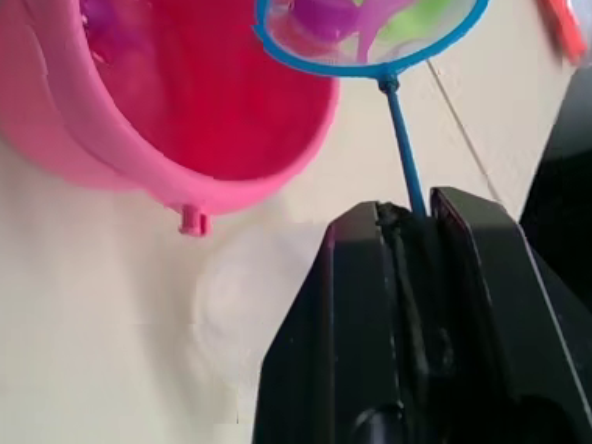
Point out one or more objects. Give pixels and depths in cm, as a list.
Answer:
- pink fish (106, 16): 24.1 cm

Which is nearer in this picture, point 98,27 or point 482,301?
point 482,301

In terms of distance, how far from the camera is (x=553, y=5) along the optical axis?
59.8 centimetres

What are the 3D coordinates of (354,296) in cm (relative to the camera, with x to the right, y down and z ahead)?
(0.6, 0.8, 6.6)

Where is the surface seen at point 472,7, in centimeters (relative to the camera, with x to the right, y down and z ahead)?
(5.8, -7.0, 19.2)

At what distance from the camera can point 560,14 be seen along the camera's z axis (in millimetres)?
603

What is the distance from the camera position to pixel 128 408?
10.16 inches

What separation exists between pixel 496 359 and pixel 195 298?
0.23 metres

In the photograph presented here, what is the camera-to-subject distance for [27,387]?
23.1cm

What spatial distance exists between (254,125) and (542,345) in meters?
0.19

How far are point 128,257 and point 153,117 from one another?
0.06 meters

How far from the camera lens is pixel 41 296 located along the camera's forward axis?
235 mm

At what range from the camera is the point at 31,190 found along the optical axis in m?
0.23

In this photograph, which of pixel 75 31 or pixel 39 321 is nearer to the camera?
pixel 75 31

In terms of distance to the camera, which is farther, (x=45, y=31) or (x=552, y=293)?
(x=45, y=31)

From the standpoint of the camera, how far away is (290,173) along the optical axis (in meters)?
0.21

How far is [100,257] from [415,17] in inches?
5.98

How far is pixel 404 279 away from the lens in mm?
71
